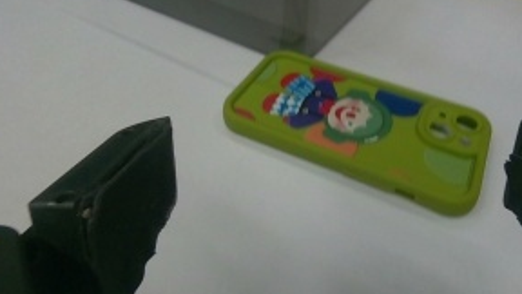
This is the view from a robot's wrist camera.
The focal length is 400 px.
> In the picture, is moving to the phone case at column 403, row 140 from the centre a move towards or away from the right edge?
towards
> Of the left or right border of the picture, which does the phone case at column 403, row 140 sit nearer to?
right
